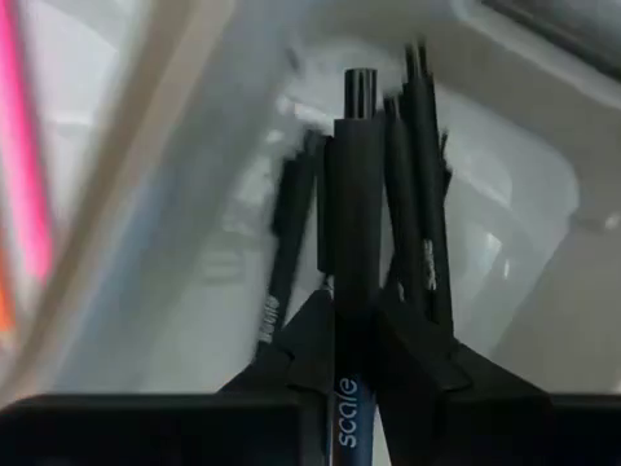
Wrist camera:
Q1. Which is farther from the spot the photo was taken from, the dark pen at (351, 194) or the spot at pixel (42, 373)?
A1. the spot at pixel (42, 373)

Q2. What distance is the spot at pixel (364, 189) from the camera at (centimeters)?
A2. 8.6 centimeters

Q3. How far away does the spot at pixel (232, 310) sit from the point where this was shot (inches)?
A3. 6.6 inches

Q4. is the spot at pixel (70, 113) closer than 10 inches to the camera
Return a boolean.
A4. true

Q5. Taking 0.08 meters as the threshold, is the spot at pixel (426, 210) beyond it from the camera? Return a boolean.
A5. true

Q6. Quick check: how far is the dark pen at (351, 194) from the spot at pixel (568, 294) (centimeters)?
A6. 10.5 centimeters

